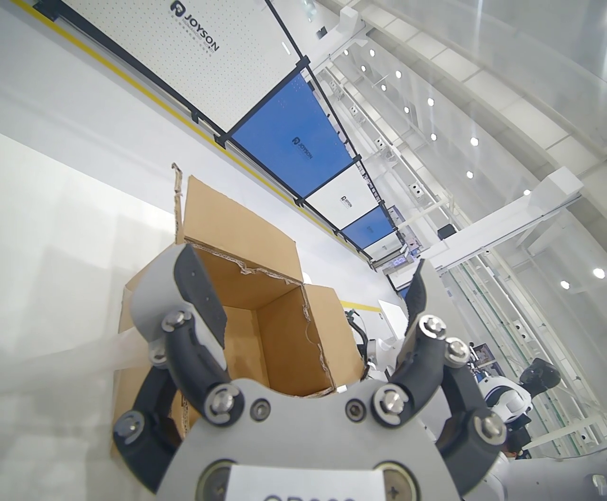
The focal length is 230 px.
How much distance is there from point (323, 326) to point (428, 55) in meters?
6.620

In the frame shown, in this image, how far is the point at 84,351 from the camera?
279 mm

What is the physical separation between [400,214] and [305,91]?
4767 mm

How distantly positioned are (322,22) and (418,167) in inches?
175.34

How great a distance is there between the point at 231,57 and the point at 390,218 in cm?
331.5

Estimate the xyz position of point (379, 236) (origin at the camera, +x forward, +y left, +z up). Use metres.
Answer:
(4.542, -1.418, 0.289)

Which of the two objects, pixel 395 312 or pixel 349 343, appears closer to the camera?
pixel 349 343

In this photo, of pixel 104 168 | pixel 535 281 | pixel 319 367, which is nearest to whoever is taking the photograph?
pixel 319 367

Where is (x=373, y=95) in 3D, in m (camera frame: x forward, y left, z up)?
(6.414, -1.873, 4.486)

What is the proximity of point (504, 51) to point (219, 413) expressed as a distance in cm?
612.4

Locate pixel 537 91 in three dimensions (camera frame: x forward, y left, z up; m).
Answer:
(3.539, -4.034, 2.806)

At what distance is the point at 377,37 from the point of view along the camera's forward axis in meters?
5.748

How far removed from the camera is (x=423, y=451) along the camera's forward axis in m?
0.051

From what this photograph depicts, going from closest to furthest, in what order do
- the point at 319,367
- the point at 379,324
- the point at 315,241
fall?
the point at 319,367, the point at 315,241, the point at 379,324

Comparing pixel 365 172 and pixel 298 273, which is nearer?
pixel 298 273

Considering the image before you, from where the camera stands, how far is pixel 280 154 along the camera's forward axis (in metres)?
2.540

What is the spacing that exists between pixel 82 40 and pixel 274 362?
91.93 inches

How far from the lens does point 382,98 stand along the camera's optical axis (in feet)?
20.978

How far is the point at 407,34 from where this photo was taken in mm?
4929

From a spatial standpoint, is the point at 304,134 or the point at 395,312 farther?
the point at 304,134

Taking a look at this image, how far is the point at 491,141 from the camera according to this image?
178.65 inches

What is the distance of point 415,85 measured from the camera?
5.513 meters

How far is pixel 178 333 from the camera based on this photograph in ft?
0.245
